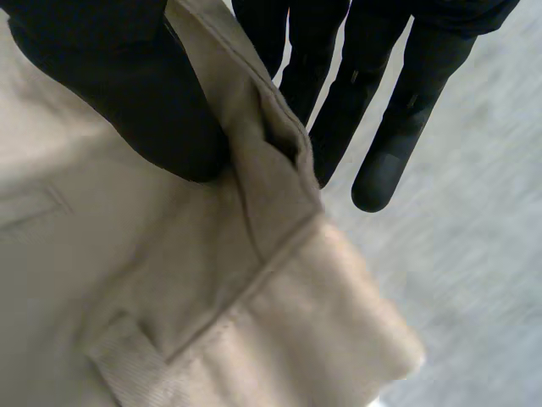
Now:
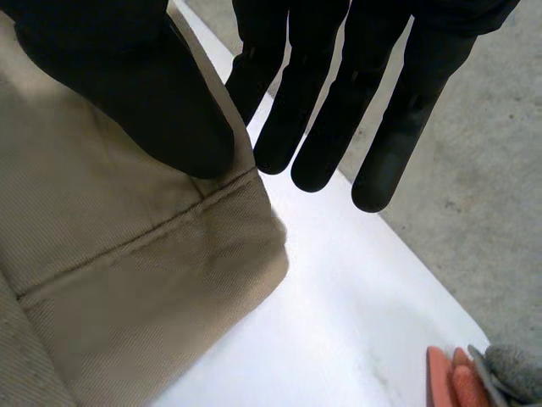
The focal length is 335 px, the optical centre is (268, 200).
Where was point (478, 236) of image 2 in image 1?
[463, 394]
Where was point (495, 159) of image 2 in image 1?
[473, 302]
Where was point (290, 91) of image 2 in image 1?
moved
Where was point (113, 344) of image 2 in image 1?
out of view
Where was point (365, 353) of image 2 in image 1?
out of view
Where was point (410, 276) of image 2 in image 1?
out of view
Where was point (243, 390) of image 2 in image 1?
out of view
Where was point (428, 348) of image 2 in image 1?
out of view
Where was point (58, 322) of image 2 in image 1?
out of view
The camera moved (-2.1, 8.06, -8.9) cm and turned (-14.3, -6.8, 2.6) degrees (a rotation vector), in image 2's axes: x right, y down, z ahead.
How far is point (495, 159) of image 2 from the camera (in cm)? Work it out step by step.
In image 1: (473, 302)
Lens distortion: small
With the camera's turn undone = (473, 302) rotated by (14.3, 6.8, -2.6) degrees = (525, 210)
Parallax in y = 210 − 159 = 51 px
Pixels from centre = 210 − 200 = 10 px
Depth = (focal length × move down − pixels from centre × move ahead) ÷ parallax = (335 × 8.06 − 10 × (-8.9)) ÷ 51 = (2700.1 − (-89)) ÷ 51 = 2789.1 ÷ 51 = 54.7 cm
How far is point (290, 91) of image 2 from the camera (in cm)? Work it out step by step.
In image 1: it moved, so can't triangulate
Estimated depth ≈ 13.7 cm
